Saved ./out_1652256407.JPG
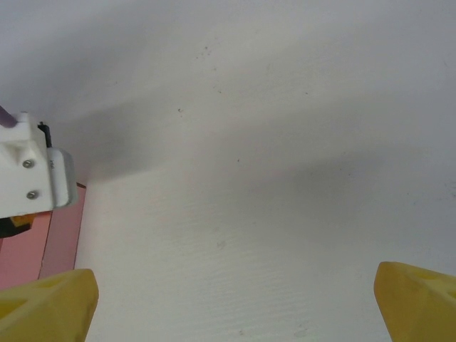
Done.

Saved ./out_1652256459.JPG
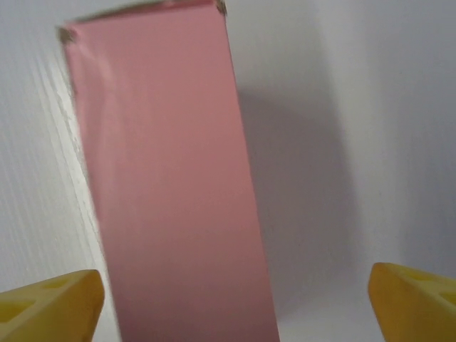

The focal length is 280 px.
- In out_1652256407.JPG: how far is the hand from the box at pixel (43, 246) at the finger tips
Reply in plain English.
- approx 17.6cm
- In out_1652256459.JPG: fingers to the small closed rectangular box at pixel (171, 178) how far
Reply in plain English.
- 4.4cm, roughly.
